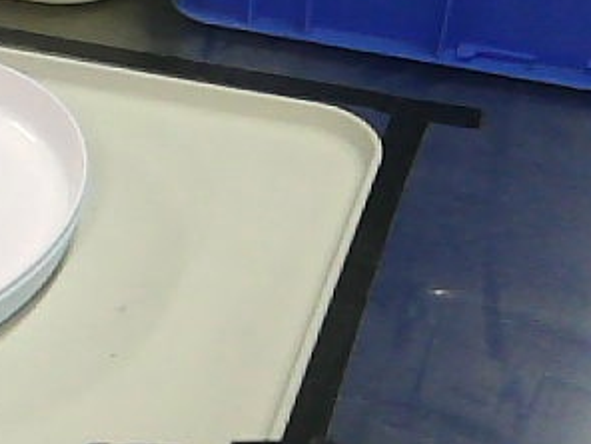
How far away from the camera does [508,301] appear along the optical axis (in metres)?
0.35

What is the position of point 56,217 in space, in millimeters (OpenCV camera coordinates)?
(-87, -2, 353)

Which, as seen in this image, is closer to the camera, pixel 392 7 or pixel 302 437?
pixel 302 437

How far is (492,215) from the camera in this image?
15.23 inches

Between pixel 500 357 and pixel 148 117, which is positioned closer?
pixel 500 357

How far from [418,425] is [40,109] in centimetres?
19.5

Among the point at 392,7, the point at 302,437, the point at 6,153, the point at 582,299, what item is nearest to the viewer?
the point at 302,437

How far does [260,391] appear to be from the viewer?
305mm

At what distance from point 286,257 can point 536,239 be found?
9.5 cm

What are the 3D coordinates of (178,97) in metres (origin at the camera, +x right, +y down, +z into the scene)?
(-0.051, -0.055, 0.431)

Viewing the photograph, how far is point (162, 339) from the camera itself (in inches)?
12.56

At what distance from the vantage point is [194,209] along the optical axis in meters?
0.37

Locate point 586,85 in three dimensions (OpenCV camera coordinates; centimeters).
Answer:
(12.7, -6.0, 45.3)

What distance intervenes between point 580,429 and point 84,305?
0.16 m

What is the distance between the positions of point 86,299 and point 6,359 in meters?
0.04

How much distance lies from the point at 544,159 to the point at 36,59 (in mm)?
225

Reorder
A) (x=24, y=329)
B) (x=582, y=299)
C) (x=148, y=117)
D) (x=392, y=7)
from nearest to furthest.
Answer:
(x=24, y=329), (x=582, y=299), (x=148, y=117), (x=392, y=7)

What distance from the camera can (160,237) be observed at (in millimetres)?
360

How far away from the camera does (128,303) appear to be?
331 mm

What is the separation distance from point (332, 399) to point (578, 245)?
0.12 m

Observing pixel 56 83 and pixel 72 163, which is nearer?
pixel 72 163

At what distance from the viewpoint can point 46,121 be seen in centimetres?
38.5

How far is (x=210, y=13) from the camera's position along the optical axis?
490mm
